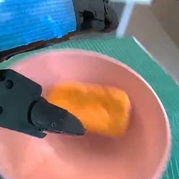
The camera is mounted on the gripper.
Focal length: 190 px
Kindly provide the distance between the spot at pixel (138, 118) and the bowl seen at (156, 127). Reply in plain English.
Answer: Measured in 3D, the distance from the spot at pixel (138, 118) to the bowl seen at (156, 127) is 0.026 metres.
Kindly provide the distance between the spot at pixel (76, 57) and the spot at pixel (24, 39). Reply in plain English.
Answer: Measured in 3D, the distance from the spot at pixel (76, 57) to the spot at pixel (24, 39) is 0.196 metres.
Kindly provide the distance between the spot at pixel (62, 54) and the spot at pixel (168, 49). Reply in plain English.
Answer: Measured in 3D, the distance from the spot at pixel (62, 54) to the spot at pixel (168, 49) is 1.849 metres.
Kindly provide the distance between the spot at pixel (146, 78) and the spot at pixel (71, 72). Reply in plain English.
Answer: Measured in 3D, the distance from the spot at pixel (146, 78) to the spot at pixel (71, 72) is 0.204 metres.
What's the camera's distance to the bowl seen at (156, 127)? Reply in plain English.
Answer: The bowl seen at (156, 127) lies at roughly 0.212 metres from the camera.
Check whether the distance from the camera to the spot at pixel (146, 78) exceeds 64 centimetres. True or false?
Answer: false
